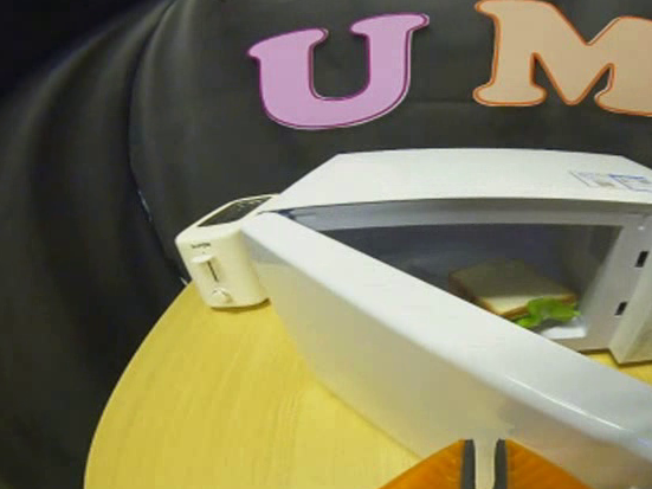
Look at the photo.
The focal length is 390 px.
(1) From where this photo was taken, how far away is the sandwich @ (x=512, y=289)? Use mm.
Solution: approximately 359 mm
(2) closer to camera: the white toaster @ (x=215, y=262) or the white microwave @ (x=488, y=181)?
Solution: the white microwave
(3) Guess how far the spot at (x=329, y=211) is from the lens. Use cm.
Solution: approximately 28.5 cm
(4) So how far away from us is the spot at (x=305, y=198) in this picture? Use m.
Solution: approximately 0.310 m
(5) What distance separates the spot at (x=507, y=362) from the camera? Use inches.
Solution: approximately 4.6 in
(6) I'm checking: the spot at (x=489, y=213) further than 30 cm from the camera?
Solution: nope
